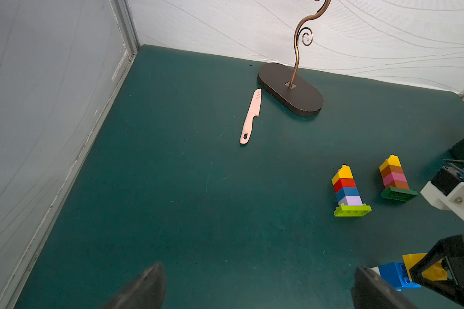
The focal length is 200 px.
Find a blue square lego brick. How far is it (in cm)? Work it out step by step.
Location: (346, 191)
Edge pixels: (336, 196), (357, 189)
Size in pixels = √((357 - 336)² + (196 - 189)²) = 22 px
True size ≈ 4.2 cm
Distance = focal length × true size / size in pixels = 200 × 4.2 / 22 = 38.2 cm
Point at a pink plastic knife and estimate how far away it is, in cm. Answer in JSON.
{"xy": [255, 102], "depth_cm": 53.1}
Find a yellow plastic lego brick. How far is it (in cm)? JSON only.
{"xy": [435, 273], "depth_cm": 26.0}
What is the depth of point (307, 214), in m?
0.390
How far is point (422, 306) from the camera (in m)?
0.334
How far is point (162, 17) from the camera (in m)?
0.549
